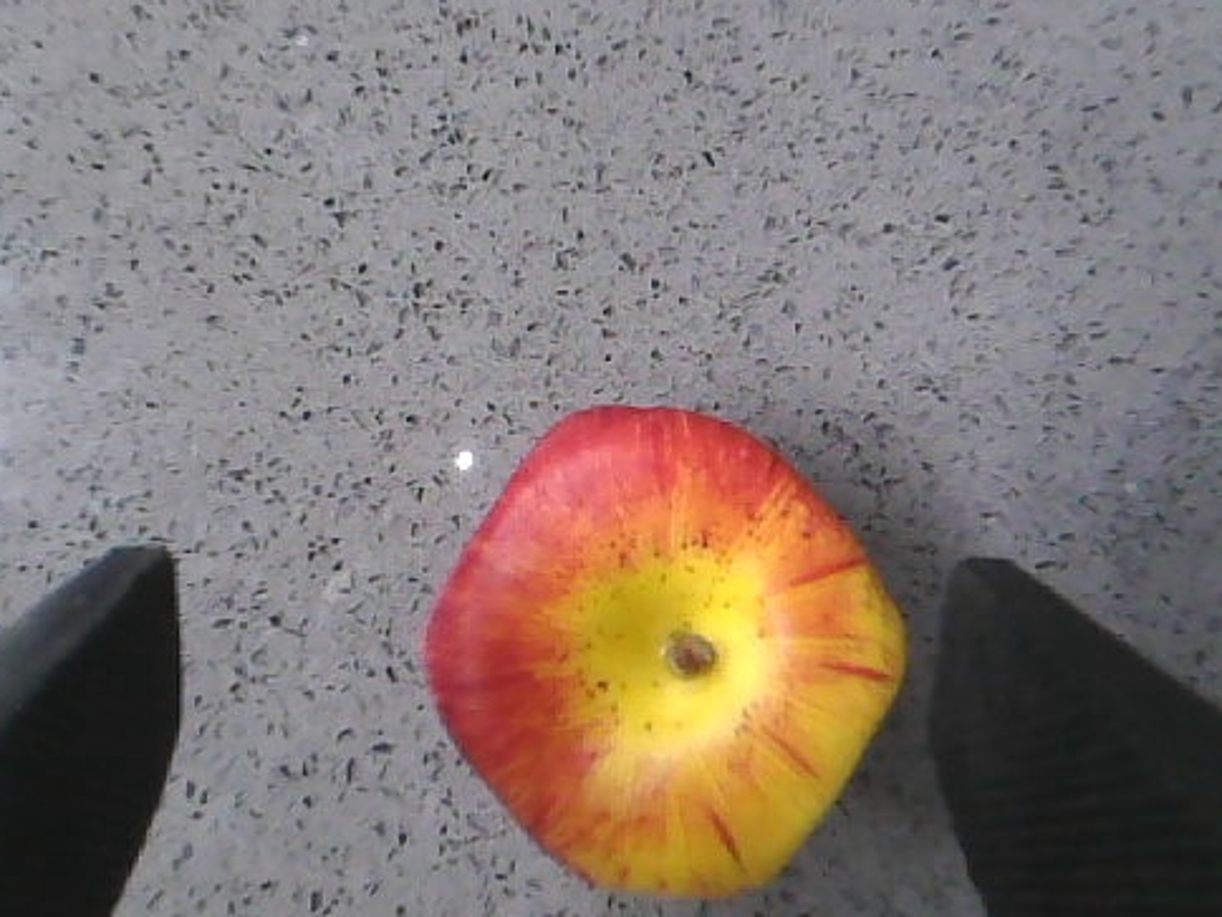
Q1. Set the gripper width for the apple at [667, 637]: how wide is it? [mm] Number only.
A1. 62

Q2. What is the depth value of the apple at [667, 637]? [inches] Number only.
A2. 7.2

